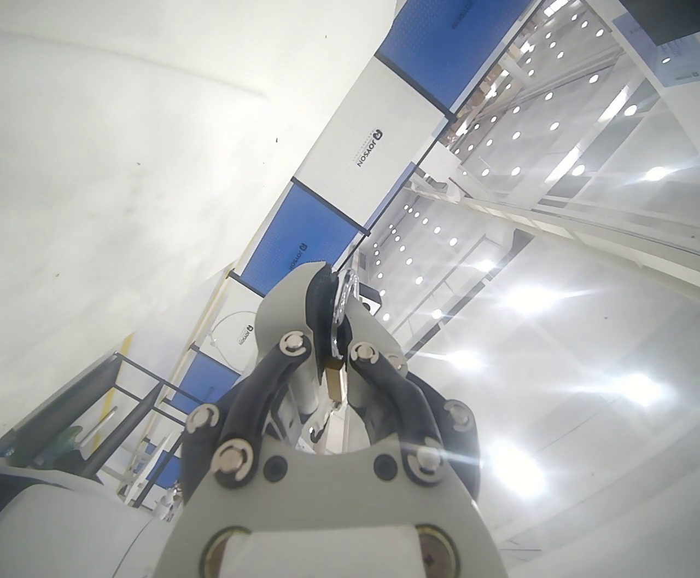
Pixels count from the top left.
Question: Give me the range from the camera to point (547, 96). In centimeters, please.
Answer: That's 542.8 cm.

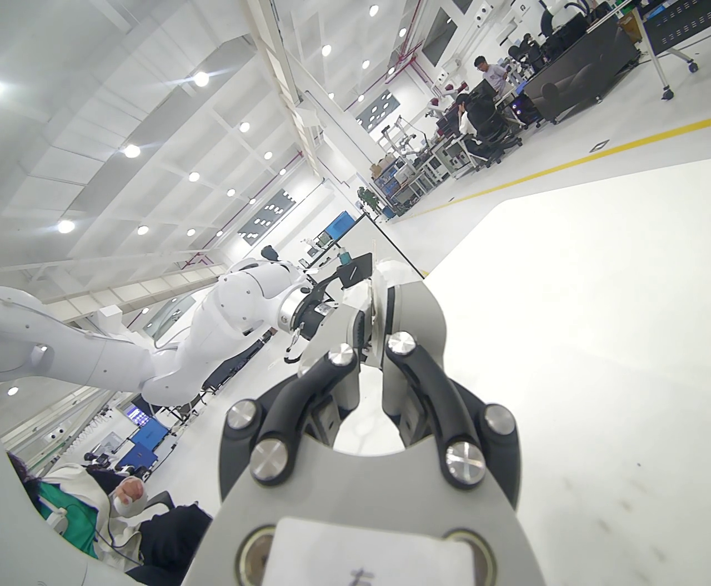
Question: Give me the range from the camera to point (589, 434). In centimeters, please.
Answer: That's 17.7 cm.

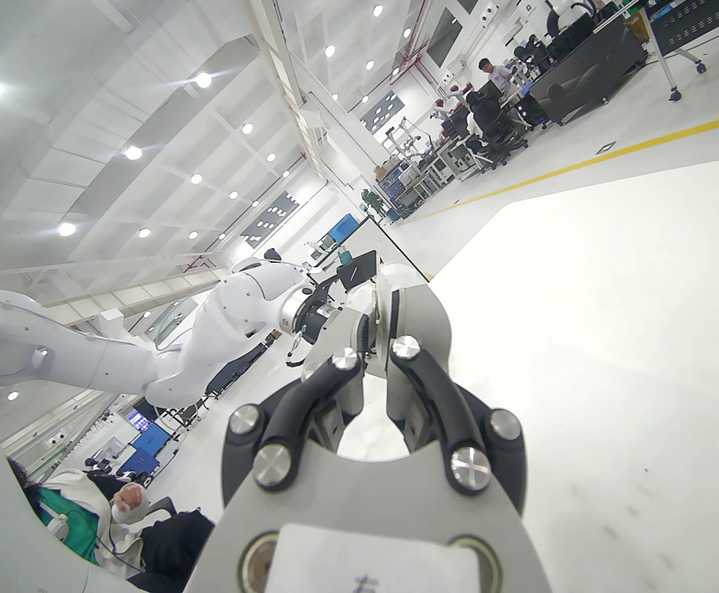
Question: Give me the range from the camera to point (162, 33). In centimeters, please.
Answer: That's 211.8 cm.

